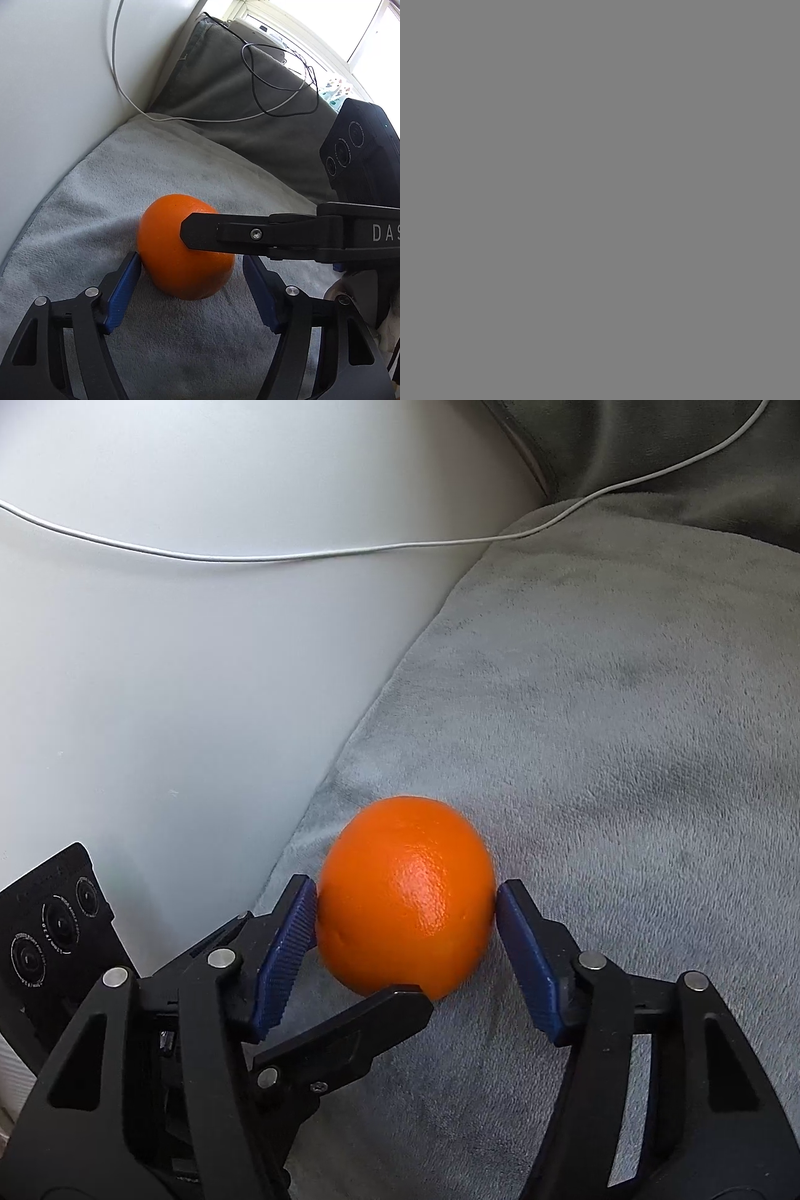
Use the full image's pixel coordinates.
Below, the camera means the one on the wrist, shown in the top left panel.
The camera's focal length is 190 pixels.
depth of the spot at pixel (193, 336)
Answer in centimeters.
11.0 centimeters.

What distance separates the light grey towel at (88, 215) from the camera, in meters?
0.136 meters.

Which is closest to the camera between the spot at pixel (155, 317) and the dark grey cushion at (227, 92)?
The spot at pixel (155, 317).

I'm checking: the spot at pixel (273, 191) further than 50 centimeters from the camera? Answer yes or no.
No.

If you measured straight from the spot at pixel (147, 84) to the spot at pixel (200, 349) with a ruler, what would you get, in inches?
14.2 inches.

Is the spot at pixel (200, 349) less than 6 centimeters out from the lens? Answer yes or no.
No.

